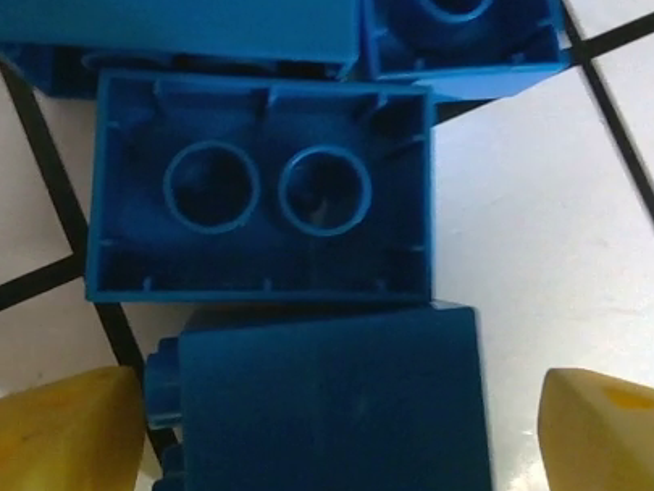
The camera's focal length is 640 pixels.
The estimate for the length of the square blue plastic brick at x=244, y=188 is 2 in.
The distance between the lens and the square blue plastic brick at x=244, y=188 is 4 in.
